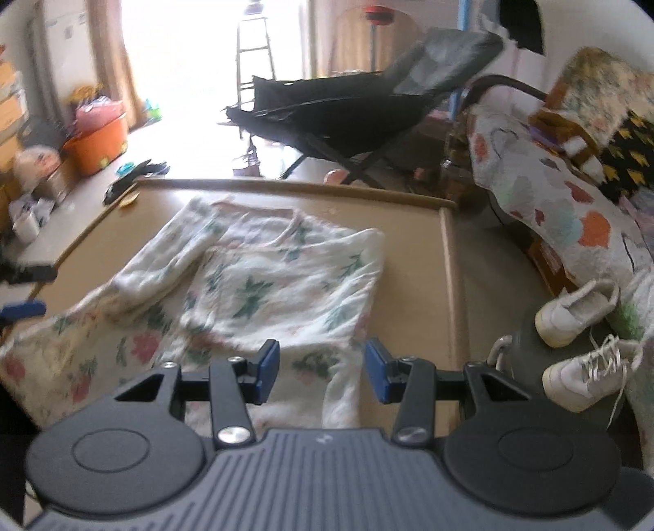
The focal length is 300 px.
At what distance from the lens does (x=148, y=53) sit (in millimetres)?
2011

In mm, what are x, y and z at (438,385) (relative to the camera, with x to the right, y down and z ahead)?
(34, 33, 82)

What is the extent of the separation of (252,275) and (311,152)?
681 millimetres

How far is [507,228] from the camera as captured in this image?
3.477 ft

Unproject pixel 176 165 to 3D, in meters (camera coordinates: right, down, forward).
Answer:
(-0.870, -0.648, 1.565)

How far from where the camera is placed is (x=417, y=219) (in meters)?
0.33

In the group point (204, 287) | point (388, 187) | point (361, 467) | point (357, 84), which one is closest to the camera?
point (361, 467)

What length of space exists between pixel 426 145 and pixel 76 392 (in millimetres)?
1434

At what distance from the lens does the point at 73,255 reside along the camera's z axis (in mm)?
304

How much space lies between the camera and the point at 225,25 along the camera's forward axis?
2004mm

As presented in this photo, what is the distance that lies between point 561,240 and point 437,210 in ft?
1.59

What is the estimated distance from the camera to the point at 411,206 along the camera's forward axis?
348mm

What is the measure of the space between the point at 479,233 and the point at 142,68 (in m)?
3.22

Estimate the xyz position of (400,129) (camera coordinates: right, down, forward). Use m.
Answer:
(0.204, -0.386, 0.727)

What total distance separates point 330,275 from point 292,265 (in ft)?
0.12

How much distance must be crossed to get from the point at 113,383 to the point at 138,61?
3253 millimetres

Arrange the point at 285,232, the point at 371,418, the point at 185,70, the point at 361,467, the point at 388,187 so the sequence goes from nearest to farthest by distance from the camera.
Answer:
1. the point at 361,467
2. the point at 371,418
3. the point at 285,232
4. the point at 388,187
5. the point at 185,70

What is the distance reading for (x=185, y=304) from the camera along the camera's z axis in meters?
0.23

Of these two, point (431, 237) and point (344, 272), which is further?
point (431, 237)

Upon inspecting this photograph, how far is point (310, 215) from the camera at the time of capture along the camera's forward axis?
1.105 ft

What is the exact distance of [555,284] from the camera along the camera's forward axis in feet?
2.56

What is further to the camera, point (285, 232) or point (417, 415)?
point (285, 232)

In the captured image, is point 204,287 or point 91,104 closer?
point 204,287
